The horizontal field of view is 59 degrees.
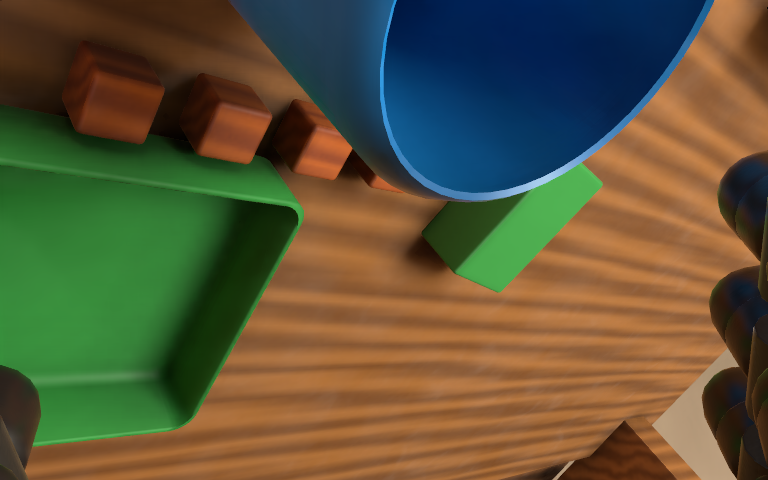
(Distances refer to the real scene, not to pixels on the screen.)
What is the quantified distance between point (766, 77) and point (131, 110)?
0.41m

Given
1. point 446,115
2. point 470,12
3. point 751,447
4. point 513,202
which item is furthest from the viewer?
point 513,202

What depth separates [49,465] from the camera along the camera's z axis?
1.095 ft

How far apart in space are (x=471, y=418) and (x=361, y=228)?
0.29 m

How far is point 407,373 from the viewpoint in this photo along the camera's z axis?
0.46 m

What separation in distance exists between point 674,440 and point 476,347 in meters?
2.06

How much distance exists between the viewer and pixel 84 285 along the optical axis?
0.882ft

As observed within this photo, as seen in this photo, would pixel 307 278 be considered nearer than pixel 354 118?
No

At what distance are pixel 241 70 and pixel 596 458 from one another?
742mm

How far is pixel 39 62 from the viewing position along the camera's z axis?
0.684 ft

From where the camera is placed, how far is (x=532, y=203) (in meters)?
0.34

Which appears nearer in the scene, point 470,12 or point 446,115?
point 446,115

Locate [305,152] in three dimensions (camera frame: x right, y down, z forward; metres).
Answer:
(-0.030, -0.033, 0.257)

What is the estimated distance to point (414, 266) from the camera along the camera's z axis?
1.251 feet

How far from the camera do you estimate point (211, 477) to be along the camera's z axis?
41.8cm

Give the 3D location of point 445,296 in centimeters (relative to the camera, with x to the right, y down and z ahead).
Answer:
(3.8, 3.5, 41.9)

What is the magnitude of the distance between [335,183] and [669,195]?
0.941 feet

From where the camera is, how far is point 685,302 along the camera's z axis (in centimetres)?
65.0

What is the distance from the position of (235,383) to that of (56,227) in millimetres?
152

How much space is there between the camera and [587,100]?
17.2cm

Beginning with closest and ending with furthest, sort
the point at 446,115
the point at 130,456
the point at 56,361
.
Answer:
the point at 446,115, the point at 56,361, the point at 130,456

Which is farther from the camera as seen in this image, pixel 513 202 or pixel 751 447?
pixel 513 202

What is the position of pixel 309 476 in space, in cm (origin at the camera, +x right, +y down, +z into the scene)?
(-5.3, 16.9, 48.6)
